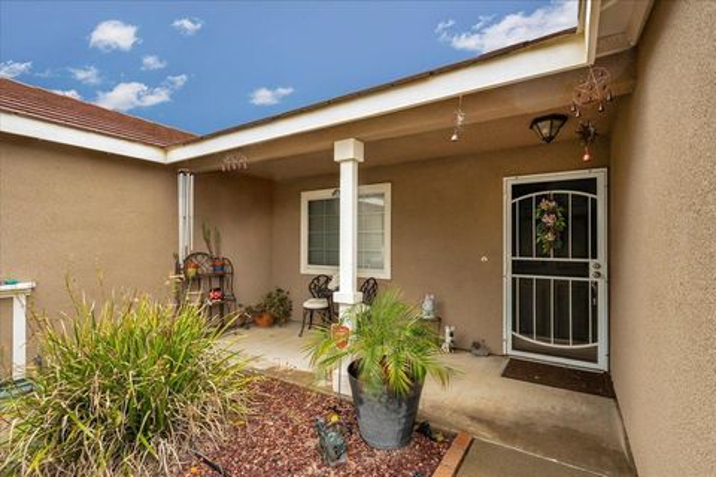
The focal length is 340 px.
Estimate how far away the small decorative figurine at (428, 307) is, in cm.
461.3
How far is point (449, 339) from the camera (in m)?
4.484
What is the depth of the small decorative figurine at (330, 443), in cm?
218.7
